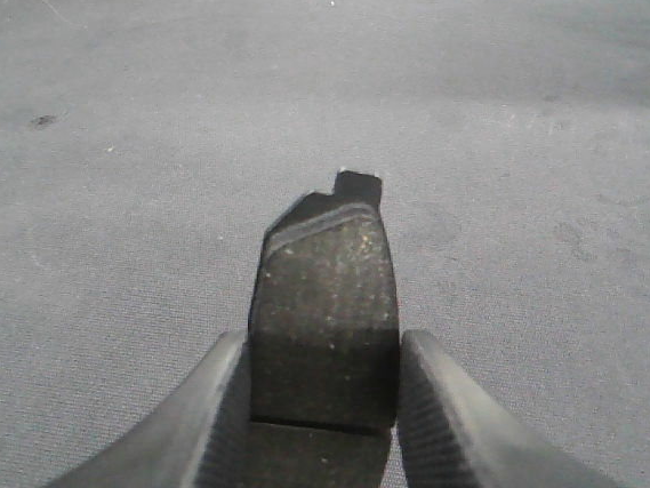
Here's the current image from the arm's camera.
How much is the distance from the surface at (362, 450) to the surface at (22, 96)? [millimeters] Answer in JSON. Answer: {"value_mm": 644}
camera to the surface at (604, 56) distance pls
[millimeters] Answer in JSON. Answer: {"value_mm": 656}
depth check: the surface at (117, 78) vs the surface at (362, 450), which is farther
Answer in JSON. Answer: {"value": "surface at (117, 78)"}
The surface at (46, 454) or the surface at (22, 96): which one is nearer the camera? Answer in JSON. Answer: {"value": "surface at (46, 454)"}
For this image, determine the depth of the surface at (570, 366). [millimeters] Answer in JSON. Answer: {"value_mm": 356}
Let me check the distance from the surface at (570, 366) to the surface at (117, 78). [millimeters] Answer in JSON. Answer: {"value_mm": 562}
What is the true 3D distance from the surface at (604, 56) to the surface at (173, 425)? [millimeters] Answer in JSON. Answer: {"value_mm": 713}
Along the viewing direction, how far away is the surface at (173, 425)? [millimeters] Answer in JSON. Answer: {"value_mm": 83}
